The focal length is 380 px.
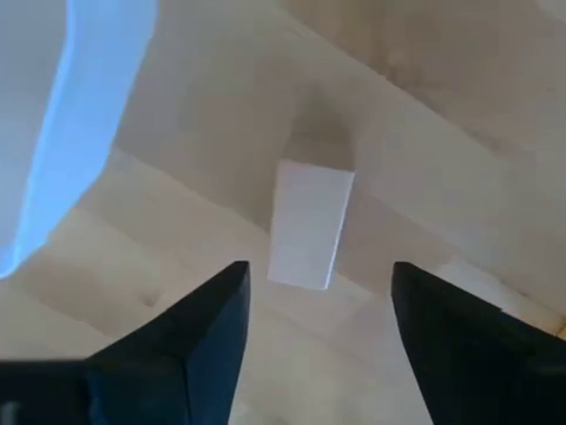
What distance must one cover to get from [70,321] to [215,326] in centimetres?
25.7

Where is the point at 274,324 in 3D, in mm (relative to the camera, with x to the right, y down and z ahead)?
(-5, 70, 240)

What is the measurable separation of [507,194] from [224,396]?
152mm

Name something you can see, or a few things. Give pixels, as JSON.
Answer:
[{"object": "tan block", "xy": [310, 224]}]

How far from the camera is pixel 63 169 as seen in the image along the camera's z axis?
0.137 m

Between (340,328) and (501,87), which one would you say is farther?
(340,328)

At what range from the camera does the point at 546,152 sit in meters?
0.157

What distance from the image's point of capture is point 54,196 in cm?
14.0

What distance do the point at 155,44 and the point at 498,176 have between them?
159 mm

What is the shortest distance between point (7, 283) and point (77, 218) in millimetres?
94

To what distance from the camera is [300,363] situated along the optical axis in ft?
0.839

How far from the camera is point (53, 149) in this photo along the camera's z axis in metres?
0.121

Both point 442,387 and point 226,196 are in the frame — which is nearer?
point 442,387

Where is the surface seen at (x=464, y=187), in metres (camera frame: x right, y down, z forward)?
(0.082, -0.012, 0.171)

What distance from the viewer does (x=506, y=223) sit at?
177 millimetres

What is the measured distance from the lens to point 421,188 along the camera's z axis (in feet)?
0.575

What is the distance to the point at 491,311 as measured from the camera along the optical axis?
72 mm

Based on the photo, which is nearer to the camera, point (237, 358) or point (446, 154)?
point (237, 358)
